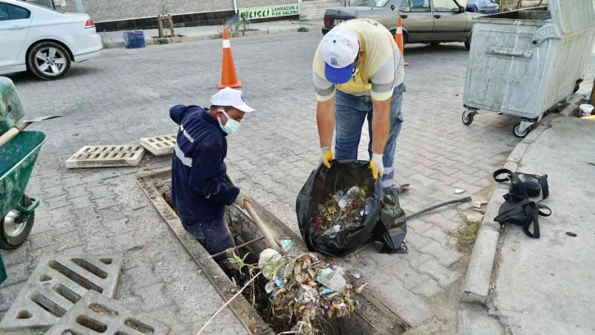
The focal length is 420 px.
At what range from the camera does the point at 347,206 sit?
3049mm

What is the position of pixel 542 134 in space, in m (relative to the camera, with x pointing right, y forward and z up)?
(2.85, 4.83, 0.39)

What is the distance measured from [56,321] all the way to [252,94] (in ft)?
17.2

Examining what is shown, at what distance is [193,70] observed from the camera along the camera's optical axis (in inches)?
348

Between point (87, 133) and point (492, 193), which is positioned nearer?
point (492, 193)

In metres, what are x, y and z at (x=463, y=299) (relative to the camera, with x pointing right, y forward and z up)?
(1.01, 2.54, -0.80)

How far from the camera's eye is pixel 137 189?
3959 millimetres

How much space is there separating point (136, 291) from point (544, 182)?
10.6 ft

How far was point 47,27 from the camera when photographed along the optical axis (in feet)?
25.3

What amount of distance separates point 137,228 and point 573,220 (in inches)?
134

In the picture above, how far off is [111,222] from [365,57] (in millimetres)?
2410

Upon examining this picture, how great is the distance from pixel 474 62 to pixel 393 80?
2941 millimetres

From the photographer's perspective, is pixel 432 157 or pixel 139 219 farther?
pixel 432 157

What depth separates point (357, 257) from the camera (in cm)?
300

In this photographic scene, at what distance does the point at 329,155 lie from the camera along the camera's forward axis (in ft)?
9.95

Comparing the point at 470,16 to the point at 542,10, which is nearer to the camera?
the point at 542,10

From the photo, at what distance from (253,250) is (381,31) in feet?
6.32

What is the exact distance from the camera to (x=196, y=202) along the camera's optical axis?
2.93m

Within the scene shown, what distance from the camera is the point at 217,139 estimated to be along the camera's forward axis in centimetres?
267

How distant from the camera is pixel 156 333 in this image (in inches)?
86.7

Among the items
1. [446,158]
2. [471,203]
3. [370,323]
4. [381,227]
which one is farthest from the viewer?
[446,158]

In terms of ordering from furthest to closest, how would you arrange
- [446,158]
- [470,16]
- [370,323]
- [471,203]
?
[470,16] → [446,158] → [471,203] → [370,323]

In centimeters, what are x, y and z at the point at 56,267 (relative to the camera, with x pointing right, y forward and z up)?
(-159, 274, -66)
